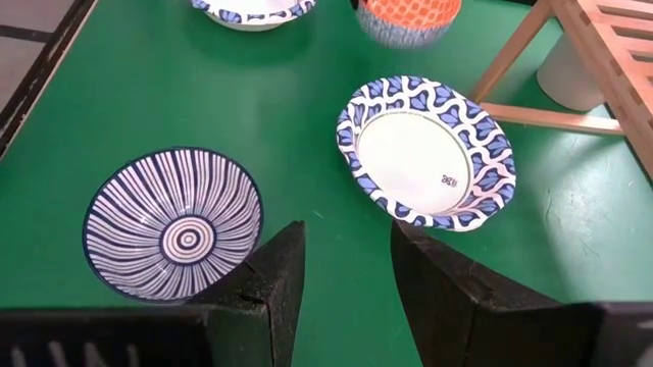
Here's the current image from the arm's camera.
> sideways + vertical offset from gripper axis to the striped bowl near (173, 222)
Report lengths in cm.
The gripper should go 13.7 cm left and 7.1 cm down.
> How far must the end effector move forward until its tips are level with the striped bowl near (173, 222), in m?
0.151 m in the pointing direction.
